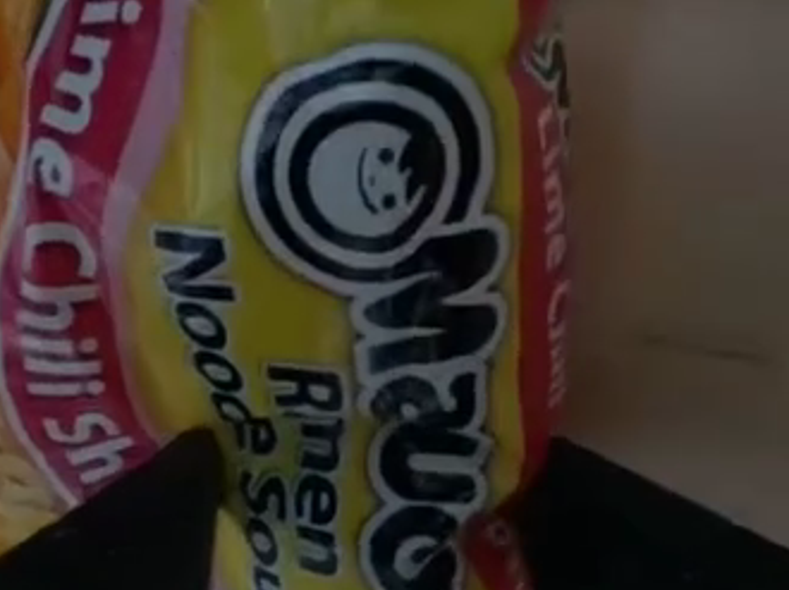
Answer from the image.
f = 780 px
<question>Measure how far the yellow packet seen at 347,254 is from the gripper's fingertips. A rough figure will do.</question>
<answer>0.04 m.</answer>
